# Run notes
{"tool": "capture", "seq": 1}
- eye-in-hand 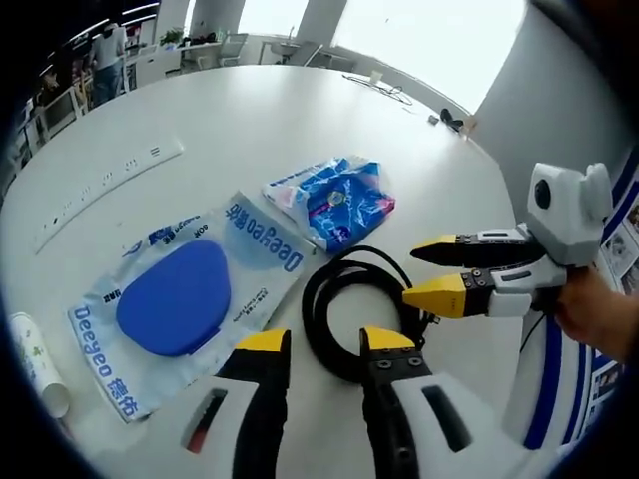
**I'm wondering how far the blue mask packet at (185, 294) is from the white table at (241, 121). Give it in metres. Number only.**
0.305

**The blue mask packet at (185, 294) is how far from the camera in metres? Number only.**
0.124

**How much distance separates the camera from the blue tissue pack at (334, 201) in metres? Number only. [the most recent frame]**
0.212

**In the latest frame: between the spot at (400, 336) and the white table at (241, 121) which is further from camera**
white table at (241, 121)

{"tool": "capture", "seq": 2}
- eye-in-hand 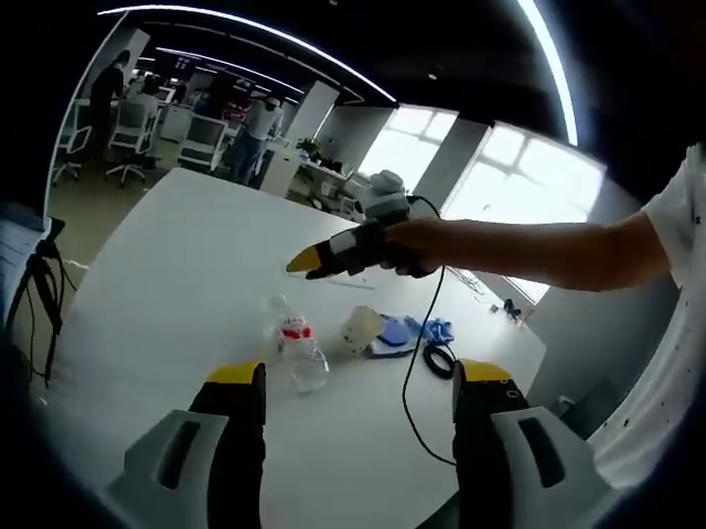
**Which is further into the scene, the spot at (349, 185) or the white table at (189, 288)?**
spot at (349, 185)

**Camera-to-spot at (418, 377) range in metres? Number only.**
0.442

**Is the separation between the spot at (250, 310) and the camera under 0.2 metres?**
no

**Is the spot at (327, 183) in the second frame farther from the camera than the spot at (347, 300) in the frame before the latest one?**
yes

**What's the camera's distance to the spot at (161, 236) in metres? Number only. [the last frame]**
0.368

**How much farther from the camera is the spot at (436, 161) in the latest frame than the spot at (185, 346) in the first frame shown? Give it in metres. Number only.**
3.032

